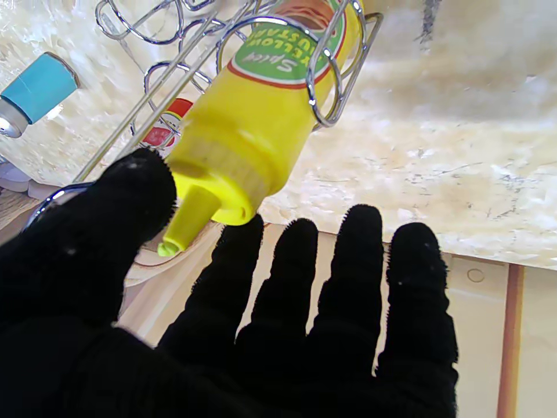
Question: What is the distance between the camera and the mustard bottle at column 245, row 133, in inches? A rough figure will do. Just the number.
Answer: 4

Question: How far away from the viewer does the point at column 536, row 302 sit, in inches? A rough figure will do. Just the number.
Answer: 12

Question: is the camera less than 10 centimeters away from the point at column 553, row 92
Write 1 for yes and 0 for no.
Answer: 0

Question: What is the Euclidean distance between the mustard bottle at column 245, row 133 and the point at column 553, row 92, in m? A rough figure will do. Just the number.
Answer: 0.17

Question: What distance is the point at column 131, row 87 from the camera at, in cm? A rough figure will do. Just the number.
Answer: 29

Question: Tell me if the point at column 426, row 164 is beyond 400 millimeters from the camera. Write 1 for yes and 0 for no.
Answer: 0

